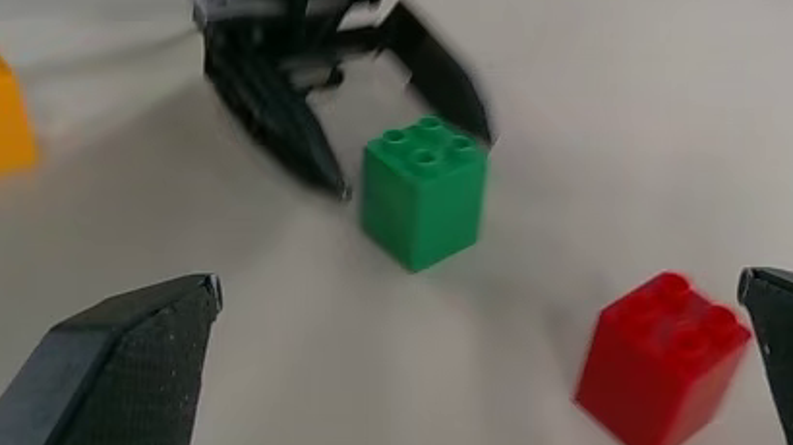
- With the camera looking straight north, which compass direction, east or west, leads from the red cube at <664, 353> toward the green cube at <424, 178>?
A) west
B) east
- A) west
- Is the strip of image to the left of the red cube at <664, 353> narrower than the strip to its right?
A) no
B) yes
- A) no
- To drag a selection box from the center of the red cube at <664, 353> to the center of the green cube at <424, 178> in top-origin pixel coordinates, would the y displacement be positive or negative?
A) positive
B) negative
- B) negative
